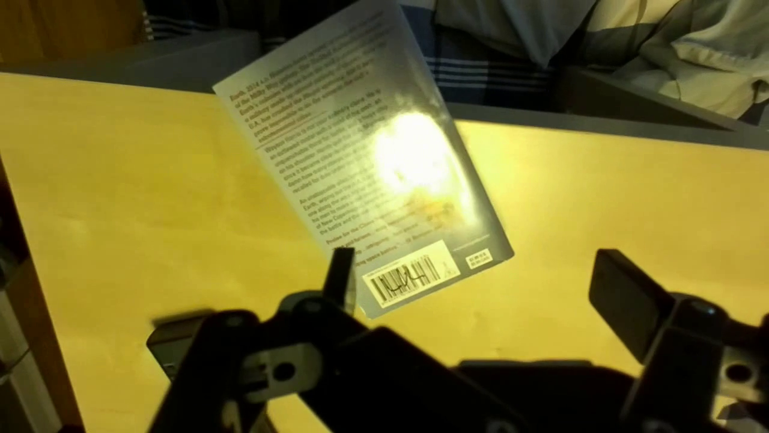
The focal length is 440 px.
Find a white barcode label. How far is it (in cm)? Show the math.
Position in the image: (423, 268)
Opposite edges: (372, 292), (451, 256)
Span in pixels = √((451 − 372)² + (292 − 256)²) = 87 px
Physical span ≈ 5.8 cm
Distance from the camera = focal length × physical span ÷ span in pixels = 440 × 5.8 ÷ 87 = 29.3 cm
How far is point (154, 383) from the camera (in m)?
0.37
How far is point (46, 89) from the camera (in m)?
0.26
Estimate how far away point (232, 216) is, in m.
0.30
